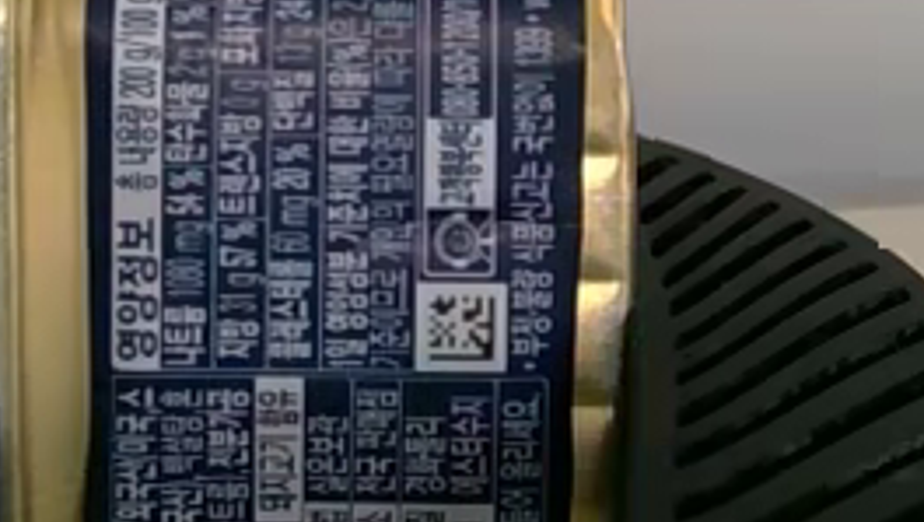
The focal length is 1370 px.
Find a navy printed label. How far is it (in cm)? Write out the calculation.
Position in the image: (334, 78)
Opposite edges: (96, 420), (568, 420)
Size in the image = 568 − 96 = 472 px
Actual size ≈ 3.4 cm
Depth = focal length × actual size ÷ size in the image = 1370 × 3.4 ÷ 472 = 9.9 cm
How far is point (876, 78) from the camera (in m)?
0.452
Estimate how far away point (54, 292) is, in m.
0.097
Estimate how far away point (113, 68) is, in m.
0.096
